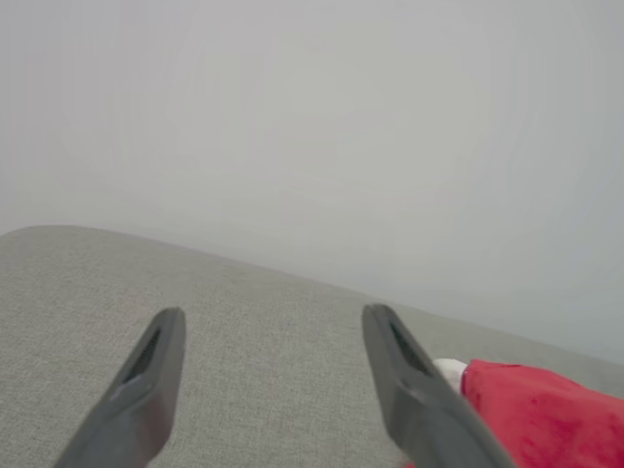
Which of point (x=46, y=421) and point (x=55, y=110) is the camera farther from? Answer: point (x=55, y=110)
Find the distance between point (x=260, y=52) and the camera. Answer: 57.3 cm
How far would I have to move to get from point (x=607, y=444) to point (x=23, y=148) in a straight line? Answer: 72.8 cm
How far is point (x=507, y=8) from where the picture was taken? Answer: 56.3 cm
does the camera sit more than 30 cm from point (x=421, y=213) Answer: yes
whether point (x=607, y=444) is farther from the viewer than point (x=23, y=148) Answer: no
